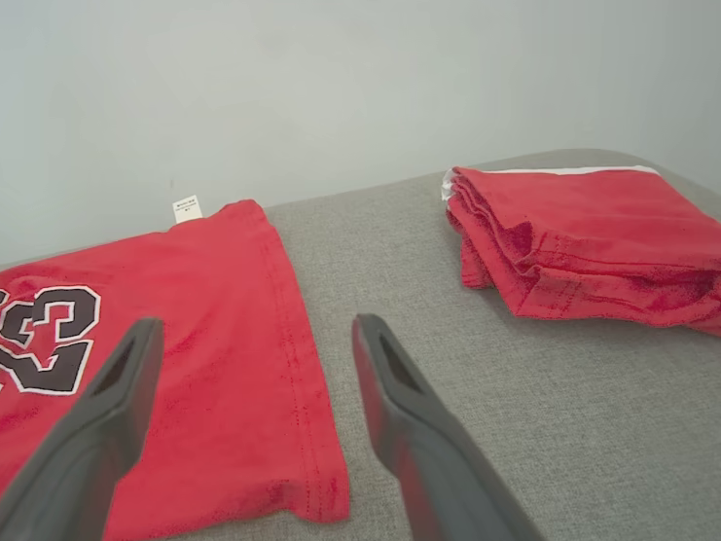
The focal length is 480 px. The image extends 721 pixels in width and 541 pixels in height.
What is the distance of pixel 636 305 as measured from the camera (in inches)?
9.60

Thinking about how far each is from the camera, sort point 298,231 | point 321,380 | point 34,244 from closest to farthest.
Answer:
point 321,380 < point 298,231 < point 34,244

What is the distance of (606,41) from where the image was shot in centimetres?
64.0

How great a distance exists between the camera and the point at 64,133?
0.558 meters

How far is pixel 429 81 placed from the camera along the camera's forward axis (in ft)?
2.036

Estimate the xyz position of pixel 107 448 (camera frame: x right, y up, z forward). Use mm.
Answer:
(-42, -30, 71)

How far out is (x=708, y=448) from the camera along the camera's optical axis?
211 millimetres

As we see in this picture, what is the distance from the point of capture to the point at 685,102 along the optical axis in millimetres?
692

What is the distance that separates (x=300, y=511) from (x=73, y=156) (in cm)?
58.0

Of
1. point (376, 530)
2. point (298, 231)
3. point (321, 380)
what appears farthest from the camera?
point (298, 231)

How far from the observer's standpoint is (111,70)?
0.541m

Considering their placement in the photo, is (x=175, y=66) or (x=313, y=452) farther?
(x=175, y=66)

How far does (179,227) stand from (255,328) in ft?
0.614

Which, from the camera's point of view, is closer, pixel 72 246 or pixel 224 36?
pixel 224 36

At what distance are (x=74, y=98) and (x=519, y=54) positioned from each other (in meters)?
0.543

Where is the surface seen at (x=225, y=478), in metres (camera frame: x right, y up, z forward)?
(-0.058, -0.091, 0.192)

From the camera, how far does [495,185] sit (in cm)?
32.3

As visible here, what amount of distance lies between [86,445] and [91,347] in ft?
0.796

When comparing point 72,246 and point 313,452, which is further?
point 72,246

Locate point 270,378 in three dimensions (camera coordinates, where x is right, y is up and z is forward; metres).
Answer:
(-0.048, -0.058, 0.245)

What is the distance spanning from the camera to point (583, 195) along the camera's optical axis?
1.119 feet

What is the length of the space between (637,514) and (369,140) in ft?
1.742

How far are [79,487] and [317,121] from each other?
1.966 feet
